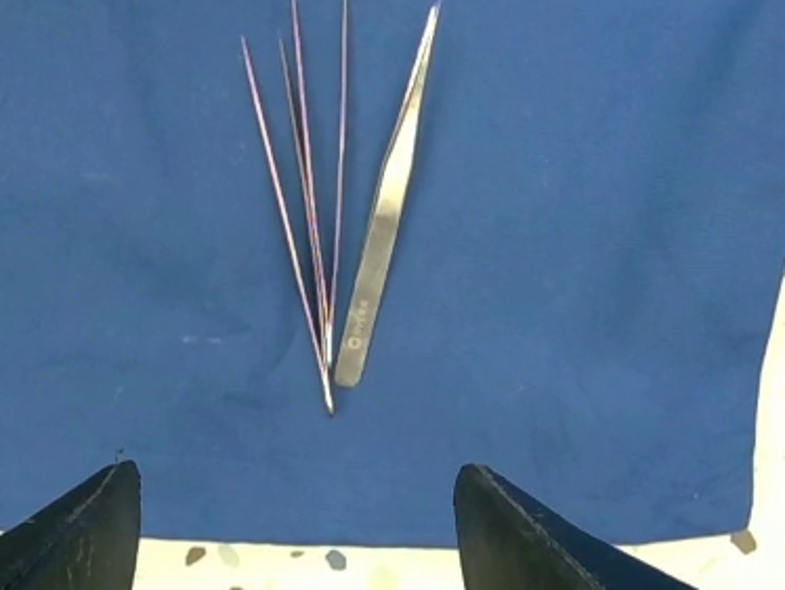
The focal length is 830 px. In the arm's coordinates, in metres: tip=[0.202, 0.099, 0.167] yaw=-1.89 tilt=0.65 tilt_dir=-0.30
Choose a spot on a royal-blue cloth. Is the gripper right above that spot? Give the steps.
Royal-blue cloth: pixel (620, 114)
Where the gripper would land: (309, 340)
Error right in the picture ≈ 0.105 m
Error up in the picture ≈ 0.078 m
Picture right, in the arm's axes = (cos(yaw), sin(yaw)) = (cos(-1.89), sin(-1.89)) = (-0.314, -0.949)
Picture up, in the arm's axes = (-sin(yaw), cos(yaw)) = (0.949, -0.314)
Move = error right × picture right + error up × picture up = 0.105 × (-0.314, -0.949) + 0.078 × (0.949, -0.314) = (0.041, -0.124) m
New position = tip + move = (0.202, 0.099) + (0.041, -0.124) = (0.243, -0.025) m
Distance to move = √(0.041² + (-0.124)²) = 0.131 m
Lined up (within 0.02 m)? 0.131 ≥ 0.02, so no
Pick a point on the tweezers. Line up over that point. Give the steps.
Tweezers: pixel (383, 225)
Where the gripper would land: (309, 340)
Error right in the picture ≈ 0.025 m
Error up in the picture ≈ 0.041 m
Picture right, in the arm's axes = (cos(yaw), sin(yaw)) = (cos(-1.89), sin(-1.89)) = (-0.314, -0.949)
Picture up, in the arm's axes = (-sin(yaw), cos(yaw)) = (0.949, -0.314)
Move = error right × picture right + error up × picture up = 0.025 × (-0.314, -0.949) + 0.041 × (0.949, -0.314) = (0.031, -0.037) m
New position = tip + move = (0.202, 0.099) + (0.031, -0.037) = (0.233, 0.062) m
Distance to move = √(0.031² + (-0.037)²) = 0.048 m
Lined up before the move (within 0.02 m)? 0.048 ≥ 0.02, so no
